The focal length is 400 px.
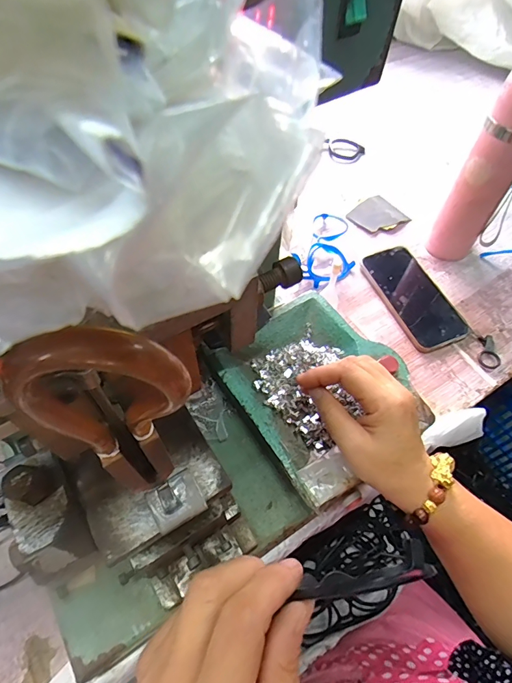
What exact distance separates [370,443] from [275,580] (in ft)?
0.474

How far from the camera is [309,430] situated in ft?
1.232

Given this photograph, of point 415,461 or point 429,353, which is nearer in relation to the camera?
point 415,461

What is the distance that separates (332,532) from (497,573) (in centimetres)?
25.9

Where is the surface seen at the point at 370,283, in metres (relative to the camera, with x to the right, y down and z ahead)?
(0.157, -0.079, 0.544)

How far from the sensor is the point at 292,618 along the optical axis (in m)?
0.183

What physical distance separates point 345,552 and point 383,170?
2.557ft

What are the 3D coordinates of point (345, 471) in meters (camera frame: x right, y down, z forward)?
(0.077, 0.112, 0.343)

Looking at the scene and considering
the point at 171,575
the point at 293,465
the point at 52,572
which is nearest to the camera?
the point at 52,572

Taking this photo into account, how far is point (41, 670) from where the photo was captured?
32.7cm

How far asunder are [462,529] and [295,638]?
184 mm

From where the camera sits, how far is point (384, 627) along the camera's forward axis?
44.3 cm

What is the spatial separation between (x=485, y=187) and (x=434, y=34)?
0.650 meters

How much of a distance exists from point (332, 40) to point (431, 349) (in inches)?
15.09

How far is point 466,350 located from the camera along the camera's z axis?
498mm

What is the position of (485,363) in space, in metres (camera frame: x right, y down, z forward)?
(0.282, 0.027, 0.487)

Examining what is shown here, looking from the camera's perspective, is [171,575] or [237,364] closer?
[171,575]

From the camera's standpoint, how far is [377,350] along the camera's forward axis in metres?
0.409

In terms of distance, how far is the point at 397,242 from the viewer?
0.594 meters

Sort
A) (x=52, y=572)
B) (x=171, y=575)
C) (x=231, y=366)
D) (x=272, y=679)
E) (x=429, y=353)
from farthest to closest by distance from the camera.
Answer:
1. (x=429, y=353)
2. (x=231, y=366)
3. (x=171, y=575)
4. (x=52, y=572)
5. (x=272, y=679)

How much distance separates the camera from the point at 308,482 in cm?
33.7

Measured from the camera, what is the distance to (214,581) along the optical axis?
186mm

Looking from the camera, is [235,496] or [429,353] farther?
[429,353]
